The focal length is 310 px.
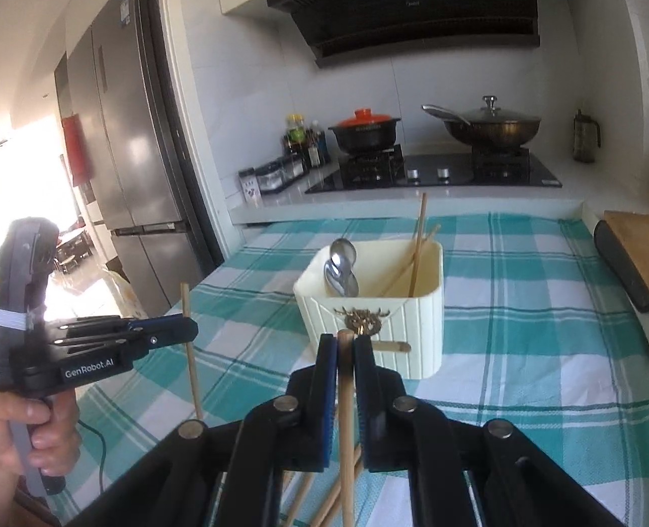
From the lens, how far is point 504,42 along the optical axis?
740 millimetres

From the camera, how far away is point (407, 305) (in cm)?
28.8

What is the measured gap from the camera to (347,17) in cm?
85.0

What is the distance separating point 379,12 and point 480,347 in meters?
1.087

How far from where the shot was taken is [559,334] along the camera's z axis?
1.042ft

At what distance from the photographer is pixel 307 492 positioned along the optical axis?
0.243m

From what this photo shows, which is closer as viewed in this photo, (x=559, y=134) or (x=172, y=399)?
(x=172, y=399)

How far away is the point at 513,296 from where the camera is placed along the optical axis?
1.349 ft

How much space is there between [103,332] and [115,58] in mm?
1235

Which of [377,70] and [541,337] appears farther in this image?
[377,70]

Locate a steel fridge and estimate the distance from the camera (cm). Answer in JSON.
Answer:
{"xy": [131, 134], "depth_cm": 94.8}

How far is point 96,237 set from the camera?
2340mm

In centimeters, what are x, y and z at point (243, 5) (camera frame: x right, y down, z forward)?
(-31.1, -92.1, 79.5)

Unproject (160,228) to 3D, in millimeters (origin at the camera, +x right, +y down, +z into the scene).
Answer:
(-674, -142, 1135)

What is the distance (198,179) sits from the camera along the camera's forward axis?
884 mm

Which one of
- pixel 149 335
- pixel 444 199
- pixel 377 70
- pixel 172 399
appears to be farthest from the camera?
pixel 377 70

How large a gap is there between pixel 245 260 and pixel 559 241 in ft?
2.376

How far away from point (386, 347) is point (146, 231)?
4.107 feet
